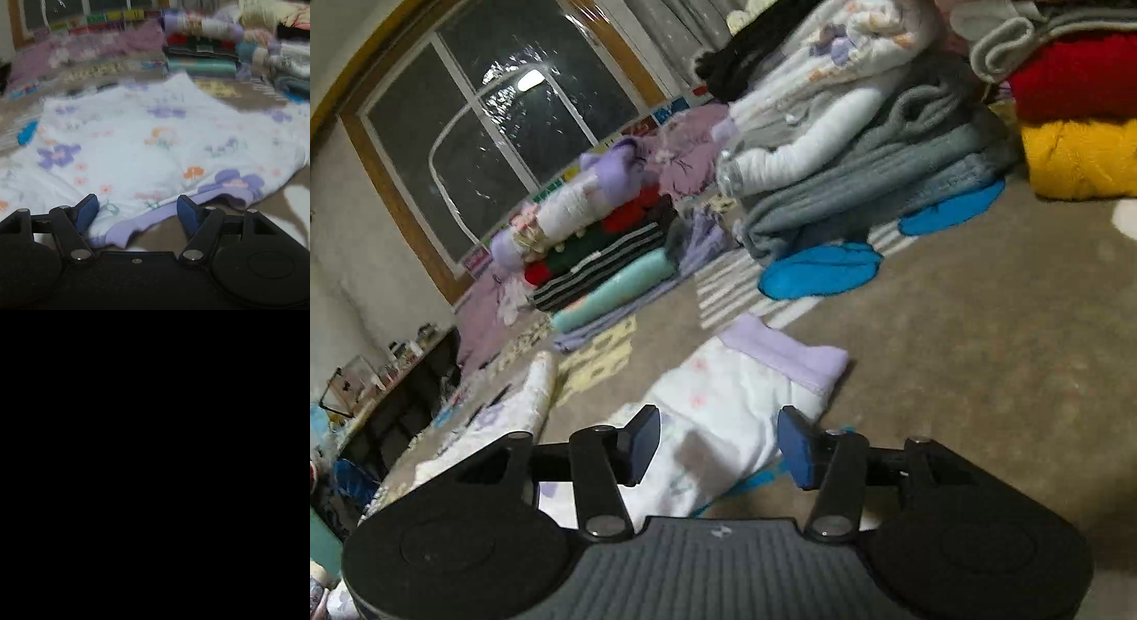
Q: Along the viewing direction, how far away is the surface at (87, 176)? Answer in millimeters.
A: 177
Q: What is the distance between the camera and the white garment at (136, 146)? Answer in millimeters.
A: 208
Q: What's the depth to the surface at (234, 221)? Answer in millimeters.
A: 88
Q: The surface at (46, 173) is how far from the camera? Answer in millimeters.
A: 177
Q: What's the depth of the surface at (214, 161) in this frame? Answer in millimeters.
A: 186
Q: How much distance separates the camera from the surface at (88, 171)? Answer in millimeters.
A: 183
